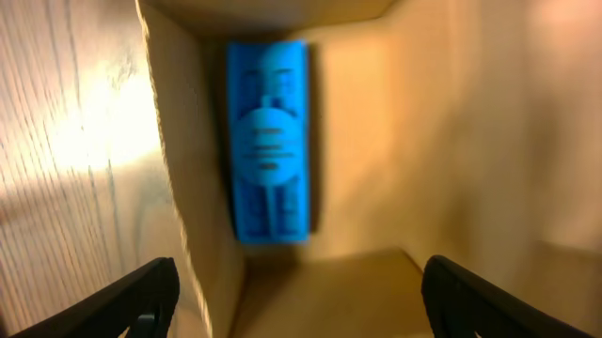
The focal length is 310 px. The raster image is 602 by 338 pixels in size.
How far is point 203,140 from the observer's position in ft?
0.641

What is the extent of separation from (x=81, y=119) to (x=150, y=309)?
211 millimetres

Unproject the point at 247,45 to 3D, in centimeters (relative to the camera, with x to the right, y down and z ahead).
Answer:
(-3.5, -8.5, 21.1)

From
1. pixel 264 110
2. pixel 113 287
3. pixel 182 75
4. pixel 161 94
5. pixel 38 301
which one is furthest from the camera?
pixel 38 301

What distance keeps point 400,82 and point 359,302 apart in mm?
158

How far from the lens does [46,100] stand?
229 millimetres

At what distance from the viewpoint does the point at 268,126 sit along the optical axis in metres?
0.206

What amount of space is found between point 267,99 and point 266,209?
0.077 m

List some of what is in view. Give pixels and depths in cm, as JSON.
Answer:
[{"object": "blue block", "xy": [270, 141], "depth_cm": 20.7}]

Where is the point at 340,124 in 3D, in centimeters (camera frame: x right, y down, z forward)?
(3.2, -3.3, 23.5)

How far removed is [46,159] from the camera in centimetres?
23.7

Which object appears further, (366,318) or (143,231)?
(143,231)

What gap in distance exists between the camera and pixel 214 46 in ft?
0.724

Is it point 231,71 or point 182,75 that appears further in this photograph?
point 231,71

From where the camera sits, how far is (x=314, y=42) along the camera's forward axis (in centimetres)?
22.5

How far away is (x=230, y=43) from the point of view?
0.214 metres

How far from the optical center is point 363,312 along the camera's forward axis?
7.52 inches

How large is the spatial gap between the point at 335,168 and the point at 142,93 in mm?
158
